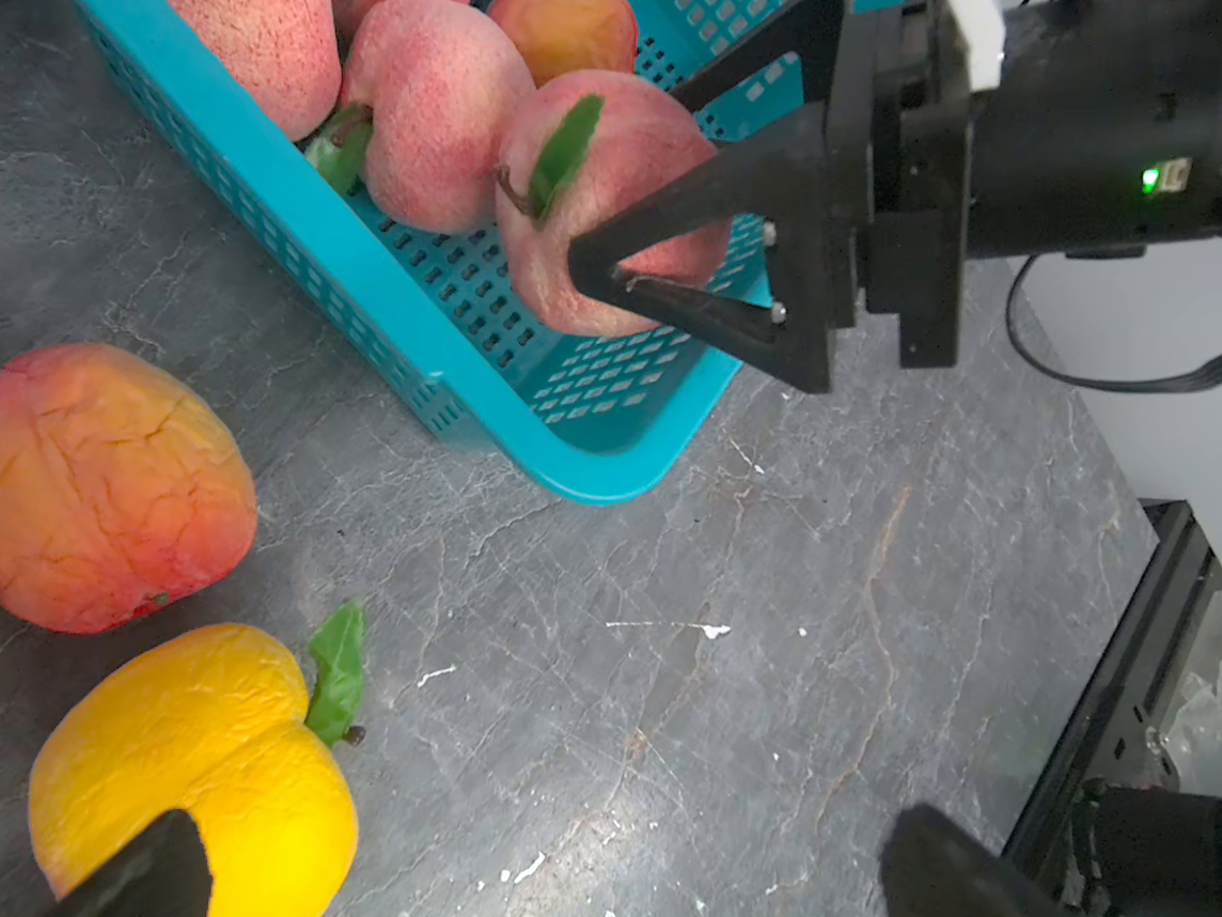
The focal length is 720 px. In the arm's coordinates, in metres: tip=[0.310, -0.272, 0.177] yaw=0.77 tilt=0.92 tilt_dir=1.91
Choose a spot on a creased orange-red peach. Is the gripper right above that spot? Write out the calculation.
Creased orange-red peach: at (105, 494)
Spot straight below the gripper: (346, 778)
Gap right in the picture ≈ -0.064 m
Gap up in the picture ≈ 0.062 m
Picture right, in the arm's axes = (cos(yaw), sin(yaw)) = (cos(0.77), sin(0.77)) = (0.718, 0.696)
Picture up, in the arm's axes = (-sin(yaw), cos(yaw)) = (-0.696, 0.718)
Move = gap right · picture right + gap up · picture up = -0.064 · (0.718, 0.696) + 0.062 · (-0.696, 0.718) = (-0.089, 0.000) m
New position = tip + move = (0.310, -0.272) + (-0.089, 0.000) = (0.221, -0.272) m
Length of the move = √((-0.089)² + 0.000²) = 0.089 m
Lined up (within 0.02 m)? 0.089 ≥ 0.02, so no
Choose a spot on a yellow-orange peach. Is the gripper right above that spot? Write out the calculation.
Yellow-orange peach: at (567, 21)
Spot straight below the gripper: (346, 778)
Gap right in the picture ≈ 0.067 m
Gap up in the picture ≈ 0.266 m
Picture right, in the arm's axes = (cos(yaw), sin(yaw)) = (cos(0.77), sin(0.77)) = (0.718, 0.696)
Picture up, in the arm's axes = (-sin(yaw), cos(yaw)) = (-0.696, 0.718)
Move = gap right · picture right + gap up · picture up = 0.067 · (0.718, 0.696) + 0.266 · (-0.696, 0.718) = (-0.137, 0.238) m
New position = tip + move = (0.310, -0.272) + (-0.137, 0.238) = (0.173, -0.034) m
Length of the move = √((-0.137)² + 0.238²) = 0.275 m
Lined up (within 0.02 m)? 0.275 ≥ 0.02, so no
